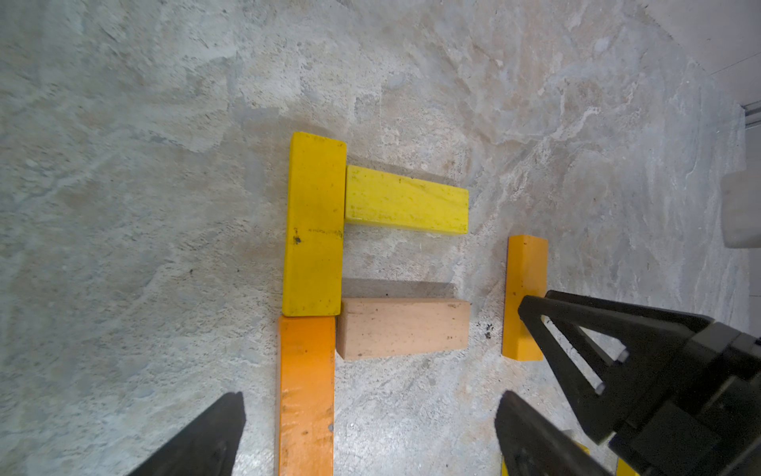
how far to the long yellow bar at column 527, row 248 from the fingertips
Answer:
16.6cm in a straight line.
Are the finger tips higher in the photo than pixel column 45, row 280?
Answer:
No.
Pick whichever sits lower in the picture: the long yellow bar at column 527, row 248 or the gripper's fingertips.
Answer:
The gripper's fingertips are lower in the picture.
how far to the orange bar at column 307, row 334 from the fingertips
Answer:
5.3cm in a straight line.
